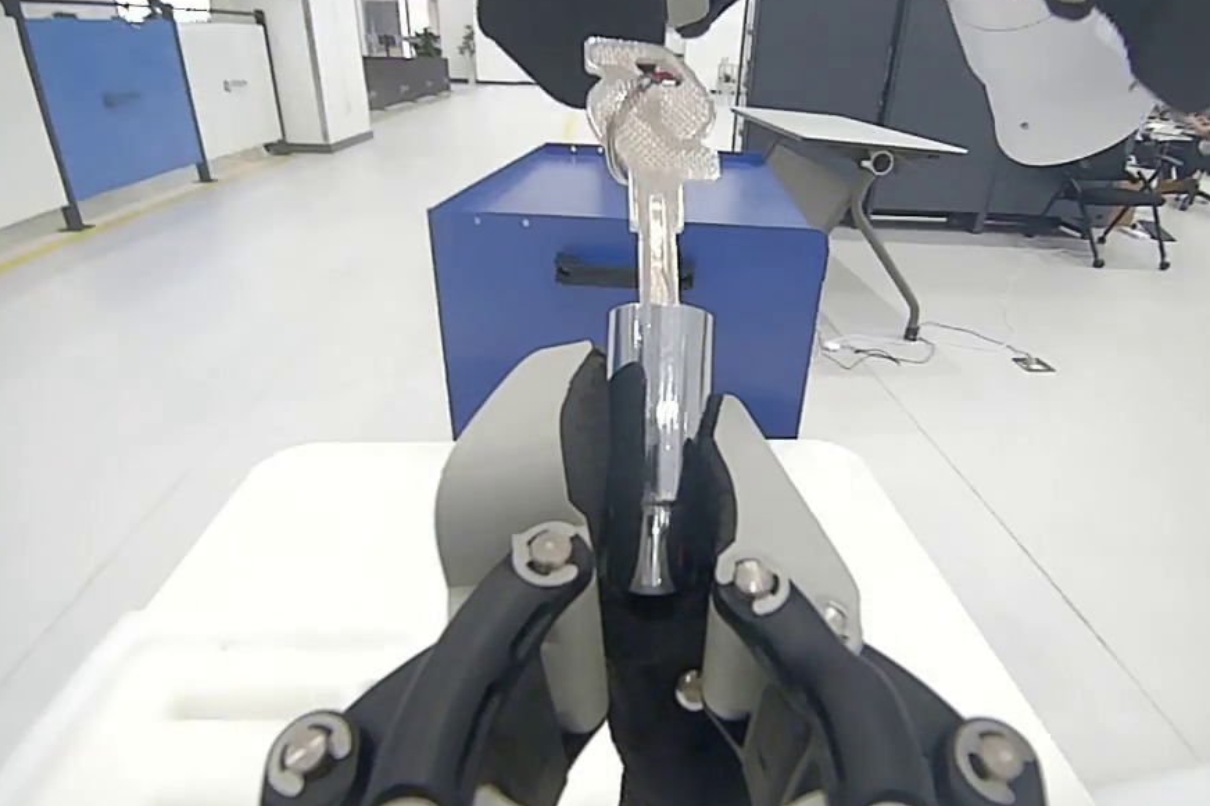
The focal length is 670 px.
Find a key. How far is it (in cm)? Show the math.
Pixel: (648, 108)
Edges: (612, 173), (718, 163)
Size in the image = √((718 - 612)² + (173 - 163)²) = 106 px
True size ≈ 2.2 cm
Distance = focal length · true size / size in the image = 670 · 2.2 / 106 = 13.9 cm
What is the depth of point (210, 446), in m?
1.76
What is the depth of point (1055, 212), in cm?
442.8
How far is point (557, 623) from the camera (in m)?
0.09
